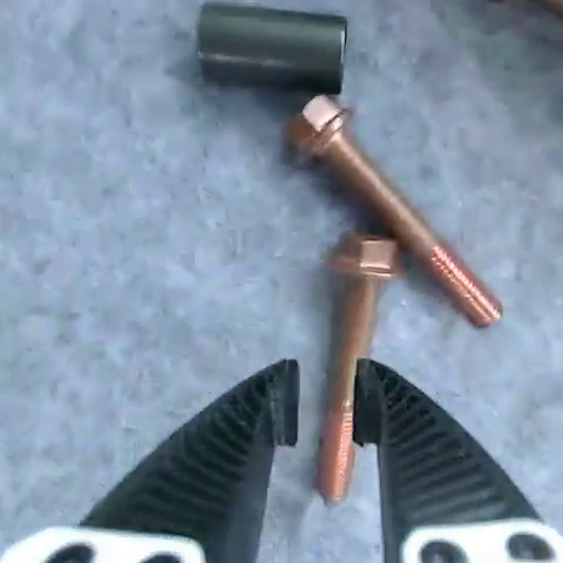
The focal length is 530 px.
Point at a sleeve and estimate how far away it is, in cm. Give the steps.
Location: (272, 45)
Edges: (198, 41), (343, 56)
Apparent size = √((343 − 198)² + (56 − 41)²) = 146 px
Physical size ≈ 3.3 cm
Depth = focal length × physical size ÷ apparent size = 530 × 3.3 ÷ 146 = 12.0 cm
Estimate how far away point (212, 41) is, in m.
0.121
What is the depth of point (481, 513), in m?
0.081
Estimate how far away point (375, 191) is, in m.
0.131
